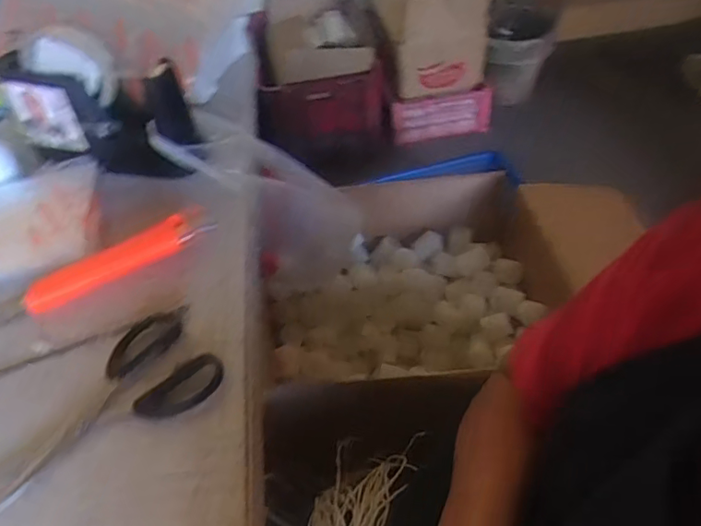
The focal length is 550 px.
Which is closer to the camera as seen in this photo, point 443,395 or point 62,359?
point 62,359

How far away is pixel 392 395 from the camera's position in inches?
24.90

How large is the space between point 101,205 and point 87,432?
21.6 cm

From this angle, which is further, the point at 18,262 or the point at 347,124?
the point at 347,124

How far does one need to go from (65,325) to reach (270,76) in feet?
4.126

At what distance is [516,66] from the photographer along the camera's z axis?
67.29 inches

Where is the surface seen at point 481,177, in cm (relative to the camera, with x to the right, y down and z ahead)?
(20.5, -13.4, 86.6)

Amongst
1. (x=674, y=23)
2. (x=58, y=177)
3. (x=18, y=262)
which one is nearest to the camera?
(x=18, y=262)

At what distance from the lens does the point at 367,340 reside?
0.860m

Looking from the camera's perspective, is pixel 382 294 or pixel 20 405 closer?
pixel 20 405

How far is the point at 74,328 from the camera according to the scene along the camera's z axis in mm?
419

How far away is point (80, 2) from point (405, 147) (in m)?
1.280

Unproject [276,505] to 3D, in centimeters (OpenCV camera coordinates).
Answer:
(-7.8, 25.4, 57.9)

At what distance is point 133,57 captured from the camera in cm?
56.8

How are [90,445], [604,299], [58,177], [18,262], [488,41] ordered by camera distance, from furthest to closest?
[488,41] → [58,177] → [18,262] → [90,445] → [604,299]

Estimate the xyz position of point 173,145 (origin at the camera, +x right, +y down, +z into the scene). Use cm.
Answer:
(-16.4, -10.9, 51.1)

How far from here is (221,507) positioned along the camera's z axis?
330mm

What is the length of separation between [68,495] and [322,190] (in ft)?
1.315

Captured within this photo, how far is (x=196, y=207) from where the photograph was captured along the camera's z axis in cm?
48.7

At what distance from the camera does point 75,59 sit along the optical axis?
491mm

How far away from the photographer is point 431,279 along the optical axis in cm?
87.5

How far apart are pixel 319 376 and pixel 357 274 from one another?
16.6 centimetres

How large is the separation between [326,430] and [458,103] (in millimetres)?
1304
